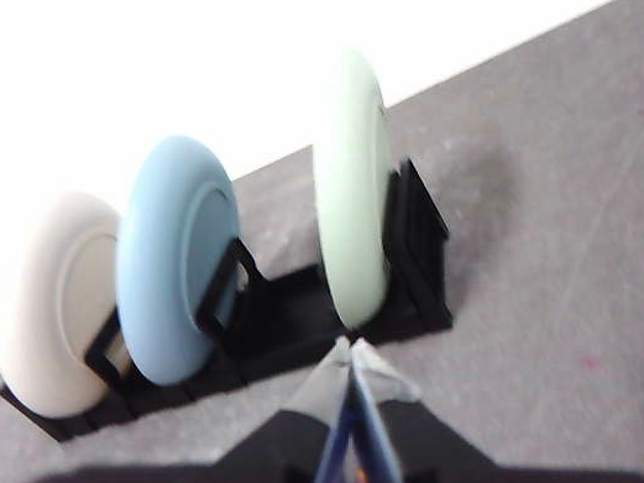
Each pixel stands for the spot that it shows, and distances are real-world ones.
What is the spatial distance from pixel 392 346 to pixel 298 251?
0.718ft

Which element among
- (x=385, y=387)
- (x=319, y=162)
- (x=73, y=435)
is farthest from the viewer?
(x=73, y=435)

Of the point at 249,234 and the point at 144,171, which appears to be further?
the point at 249,234

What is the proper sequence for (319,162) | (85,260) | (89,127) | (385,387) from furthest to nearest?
(89,127), (85,260), (319,162), (385,387)

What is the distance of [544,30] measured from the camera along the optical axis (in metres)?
0.702

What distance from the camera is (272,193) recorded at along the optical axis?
75.4 centimetres

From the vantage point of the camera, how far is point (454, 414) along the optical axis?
32.9 cm

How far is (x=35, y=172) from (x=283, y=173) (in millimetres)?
469

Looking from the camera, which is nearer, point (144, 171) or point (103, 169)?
point (144, 171)

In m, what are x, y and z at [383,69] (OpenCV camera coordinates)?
(0.085, -0.236, 0.766)

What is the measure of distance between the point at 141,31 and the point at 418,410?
2.664 feet

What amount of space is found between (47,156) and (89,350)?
0.582 metres

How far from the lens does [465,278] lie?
1.368 ft

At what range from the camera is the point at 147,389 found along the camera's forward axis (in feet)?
1.627

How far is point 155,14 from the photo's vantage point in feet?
2.543

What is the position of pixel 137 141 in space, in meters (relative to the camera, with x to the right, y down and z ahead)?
(-0.290, -0.158, 0.903)

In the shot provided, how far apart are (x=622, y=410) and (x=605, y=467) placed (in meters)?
0.032

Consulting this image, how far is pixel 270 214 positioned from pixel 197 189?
28.6 centimetres

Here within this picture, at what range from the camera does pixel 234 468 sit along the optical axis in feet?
0.189

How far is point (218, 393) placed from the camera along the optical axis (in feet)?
1.552

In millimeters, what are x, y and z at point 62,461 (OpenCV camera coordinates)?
(-237, 202, 523)

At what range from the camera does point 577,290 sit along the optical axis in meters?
0.348

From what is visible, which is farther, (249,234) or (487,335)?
(249,234)
